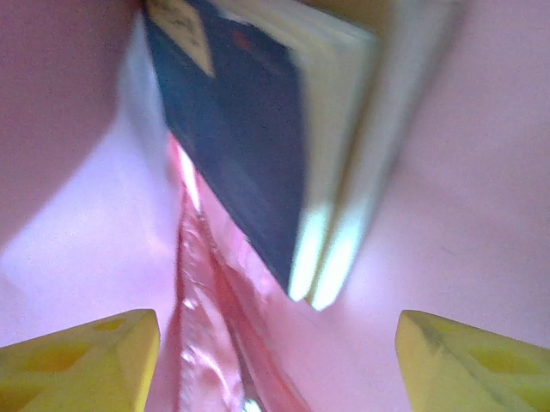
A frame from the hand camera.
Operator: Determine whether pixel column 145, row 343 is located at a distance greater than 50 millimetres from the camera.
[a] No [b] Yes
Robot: b
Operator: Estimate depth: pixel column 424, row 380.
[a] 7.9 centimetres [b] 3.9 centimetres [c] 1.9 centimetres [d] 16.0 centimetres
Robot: a
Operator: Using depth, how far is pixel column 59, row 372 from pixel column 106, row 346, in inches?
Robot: 0.4 inches
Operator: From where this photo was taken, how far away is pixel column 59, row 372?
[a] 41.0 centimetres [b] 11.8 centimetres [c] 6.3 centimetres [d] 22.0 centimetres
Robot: c
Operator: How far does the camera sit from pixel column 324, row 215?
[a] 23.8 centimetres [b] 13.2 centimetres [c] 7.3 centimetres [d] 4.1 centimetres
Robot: b
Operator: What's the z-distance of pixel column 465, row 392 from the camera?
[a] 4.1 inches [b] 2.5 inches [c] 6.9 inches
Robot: b
